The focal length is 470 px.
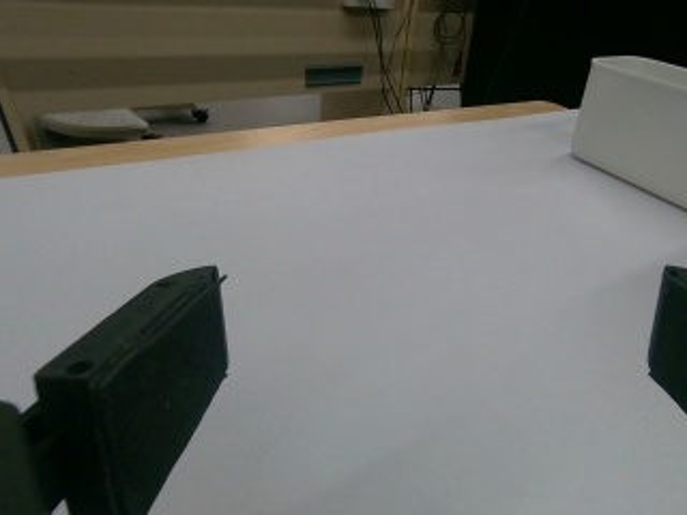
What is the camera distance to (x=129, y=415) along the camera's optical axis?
6.6 centimetres

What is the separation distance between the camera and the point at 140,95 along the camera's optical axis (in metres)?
1.35

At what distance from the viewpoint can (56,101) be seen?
127.1cm

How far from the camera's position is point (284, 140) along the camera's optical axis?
1.634ft

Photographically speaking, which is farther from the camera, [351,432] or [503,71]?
[503,71]

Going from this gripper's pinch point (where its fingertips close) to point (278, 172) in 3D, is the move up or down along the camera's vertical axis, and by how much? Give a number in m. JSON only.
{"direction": "up", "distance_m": 0.077}

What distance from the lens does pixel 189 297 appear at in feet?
0.27

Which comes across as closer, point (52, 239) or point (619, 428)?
point (619, 428)

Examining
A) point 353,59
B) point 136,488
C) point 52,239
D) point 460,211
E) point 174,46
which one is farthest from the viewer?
point 353,59

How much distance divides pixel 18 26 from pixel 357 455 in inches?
54.20

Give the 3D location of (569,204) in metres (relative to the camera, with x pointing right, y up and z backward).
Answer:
(0.191, 0.044, -0.375)

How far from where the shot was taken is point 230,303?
0.840 ft

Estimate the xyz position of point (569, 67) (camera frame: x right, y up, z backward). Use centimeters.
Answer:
(62.1, 52.2, -121.7)

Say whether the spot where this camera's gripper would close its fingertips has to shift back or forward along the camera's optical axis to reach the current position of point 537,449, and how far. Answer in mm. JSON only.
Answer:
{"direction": "forward", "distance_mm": 76}

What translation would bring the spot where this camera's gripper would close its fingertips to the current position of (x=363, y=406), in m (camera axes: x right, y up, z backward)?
(-0.011, -0.058, -0.091)

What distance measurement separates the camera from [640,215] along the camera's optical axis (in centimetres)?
36.9

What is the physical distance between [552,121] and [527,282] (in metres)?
0.37

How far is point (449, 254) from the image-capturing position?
306mm

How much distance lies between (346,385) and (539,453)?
0.287 ft

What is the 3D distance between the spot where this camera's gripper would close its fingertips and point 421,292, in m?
0.16

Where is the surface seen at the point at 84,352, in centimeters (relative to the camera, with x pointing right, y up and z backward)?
(-3.5, -1.3, -6.6)

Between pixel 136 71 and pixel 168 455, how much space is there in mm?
1451

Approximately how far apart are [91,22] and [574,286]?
4.422 ft

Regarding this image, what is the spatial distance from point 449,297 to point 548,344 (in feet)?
0.20

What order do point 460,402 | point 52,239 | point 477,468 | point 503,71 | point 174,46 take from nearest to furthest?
point 477,468 → point 460,402 → point 52,239 → point 174,46 → point 503,71

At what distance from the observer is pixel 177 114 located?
2.15 metres

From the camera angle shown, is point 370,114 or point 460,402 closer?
point 460,402
